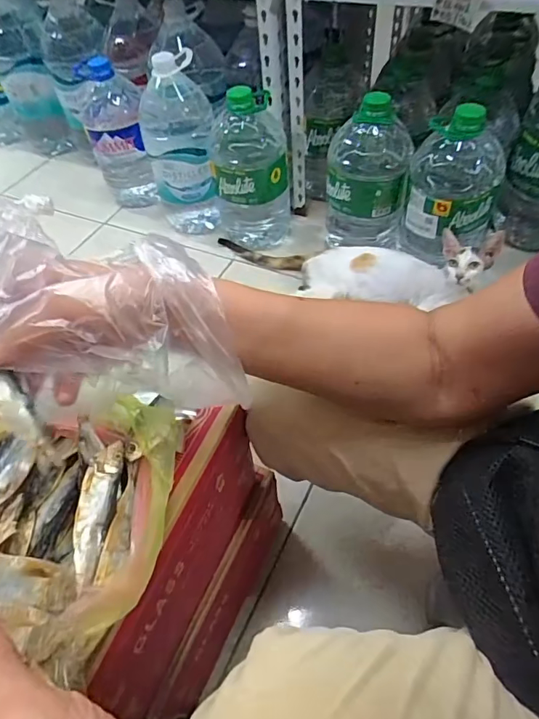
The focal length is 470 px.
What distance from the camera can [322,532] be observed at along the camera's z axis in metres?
0.702

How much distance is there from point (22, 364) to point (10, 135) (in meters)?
1.668

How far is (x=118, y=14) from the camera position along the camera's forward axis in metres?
1.116

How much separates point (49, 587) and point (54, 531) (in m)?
0.142

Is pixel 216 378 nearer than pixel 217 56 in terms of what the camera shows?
Yes

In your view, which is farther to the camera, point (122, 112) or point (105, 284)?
point (122, 112)

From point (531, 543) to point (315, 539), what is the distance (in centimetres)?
41.5

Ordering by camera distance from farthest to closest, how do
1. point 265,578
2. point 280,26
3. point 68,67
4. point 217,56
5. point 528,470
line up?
point 68,67
point 217,56
point 280,26
point 265,578
point 528,470

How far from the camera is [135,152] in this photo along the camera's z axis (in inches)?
45.99

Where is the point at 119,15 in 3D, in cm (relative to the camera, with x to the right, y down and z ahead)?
(-35.7, -81.9, 111.0)

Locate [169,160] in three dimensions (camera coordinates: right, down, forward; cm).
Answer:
(-22.1, -43.9, 103.0)

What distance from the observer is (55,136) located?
1.519m

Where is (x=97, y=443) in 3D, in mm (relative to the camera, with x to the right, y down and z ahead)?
(-129, 63, 351)

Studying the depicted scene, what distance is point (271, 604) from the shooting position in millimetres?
653

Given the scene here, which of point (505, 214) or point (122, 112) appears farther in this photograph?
point (122, 112)

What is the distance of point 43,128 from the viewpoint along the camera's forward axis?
1.517 m

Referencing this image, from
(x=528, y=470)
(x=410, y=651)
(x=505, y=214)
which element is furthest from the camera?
(x=505, y=214)

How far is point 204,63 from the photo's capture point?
44.90 inches

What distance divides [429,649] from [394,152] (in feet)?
3.108

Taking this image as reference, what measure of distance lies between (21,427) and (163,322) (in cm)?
10.7

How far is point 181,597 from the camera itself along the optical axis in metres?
0.440

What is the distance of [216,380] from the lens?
32.3 centimetres

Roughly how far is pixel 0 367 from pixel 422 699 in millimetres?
313
